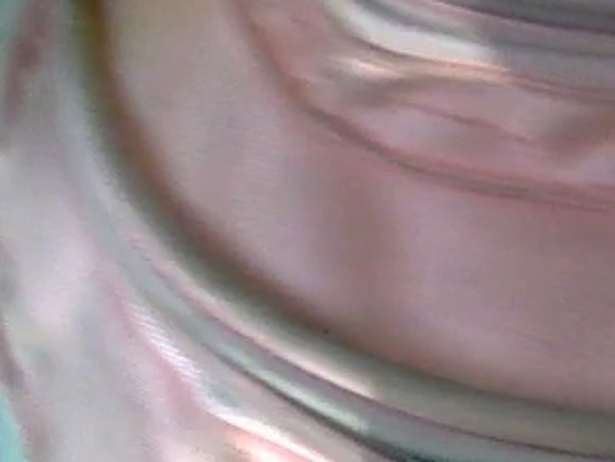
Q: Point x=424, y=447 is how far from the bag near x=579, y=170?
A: 3.3 cm
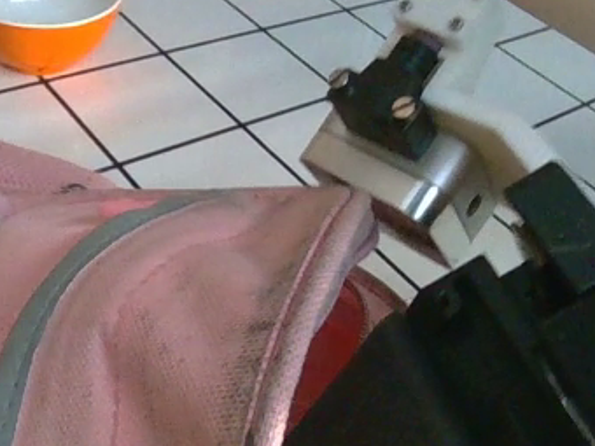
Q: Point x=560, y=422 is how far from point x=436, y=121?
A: 7.6 cm
